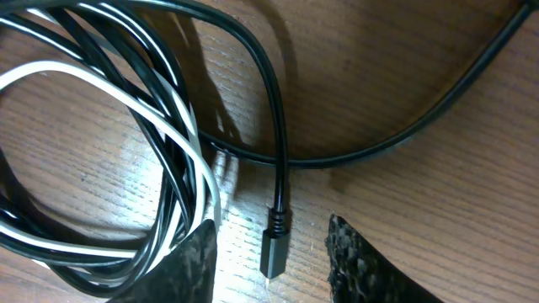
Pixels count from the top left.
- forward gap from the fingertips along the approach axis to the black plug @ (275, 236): 1.2 cm.
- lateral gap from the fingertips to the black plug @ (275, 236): 0.4 cm to the right.
